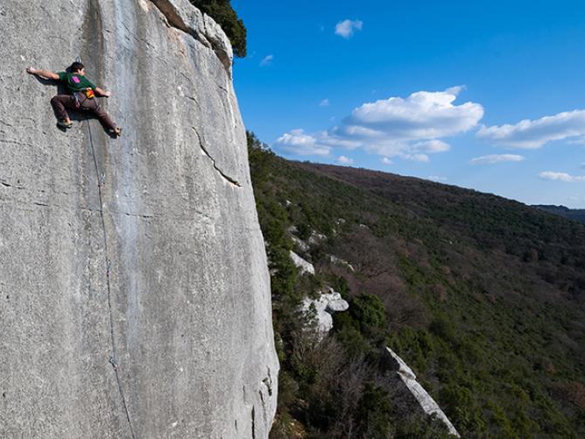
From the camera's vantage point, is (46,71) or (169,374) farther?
(169,374)

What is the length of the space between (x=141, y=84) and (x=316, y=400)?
9163 mm

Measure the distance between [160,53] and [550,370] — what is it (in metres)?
30.0

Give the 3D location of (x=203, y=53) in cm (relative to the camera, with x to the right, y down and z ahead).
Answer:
(-146, -269, 634)

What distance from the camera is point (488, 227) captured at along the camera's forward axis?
183ft

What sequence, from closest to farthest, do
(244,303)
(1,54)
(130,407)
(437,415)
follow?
(1,54)
(130,407)
(244,303)
(437,415)

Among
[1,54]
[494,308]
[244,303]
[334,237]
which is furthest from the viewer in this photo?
[494,308]

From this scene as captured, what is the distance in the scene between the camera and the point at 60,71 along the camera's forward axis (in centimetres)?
396

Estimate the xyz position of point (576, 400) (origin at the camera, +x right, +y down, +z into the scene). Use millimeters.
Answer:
(15496, 10031, 24165)

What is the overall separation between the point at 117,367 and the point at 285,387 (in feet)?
22.4

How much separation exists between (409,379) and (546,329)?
25.1 metres

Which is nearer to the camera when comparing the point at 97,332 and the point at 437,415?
the point at 97,332

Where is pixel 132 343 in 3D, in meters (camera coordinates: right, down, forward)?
(-1.80, 1.39, 4.29)

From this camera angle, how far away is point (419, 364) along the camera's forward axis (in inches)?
682

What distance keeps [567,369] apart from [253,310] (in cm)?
2928

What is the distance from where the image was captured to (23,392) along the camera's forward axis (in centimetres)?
335

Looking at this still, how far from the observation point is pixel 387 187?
225 feet

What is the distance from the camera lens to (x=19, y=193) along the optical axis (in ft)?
11.4

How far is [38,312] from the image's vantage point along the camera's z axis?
11.5 feet

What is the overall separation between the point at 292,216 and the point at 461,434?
525 inches

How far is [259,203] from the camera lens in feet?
56.8

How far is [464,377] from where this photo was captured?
1844cm

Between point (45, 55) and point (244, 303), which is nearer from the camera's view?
point (45, 55)
